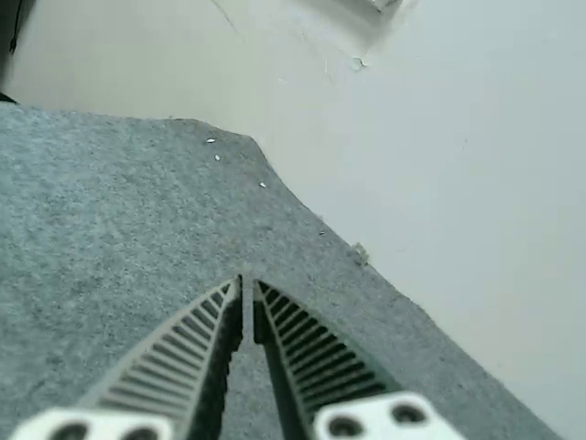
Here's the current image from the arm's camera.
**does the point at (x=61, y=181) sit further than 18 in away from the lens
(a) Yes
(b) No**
b

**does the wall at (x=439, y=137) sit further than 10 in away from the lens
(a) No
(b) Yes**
b

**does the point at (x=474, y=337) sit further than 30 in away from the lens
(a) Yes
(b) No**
b

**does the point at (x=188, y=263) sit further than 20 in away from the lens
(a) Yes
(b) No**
b

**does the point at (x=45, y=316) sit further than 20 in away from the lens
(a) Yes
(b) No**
b

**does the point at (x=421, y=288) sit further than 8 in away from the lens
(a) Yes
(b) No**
a

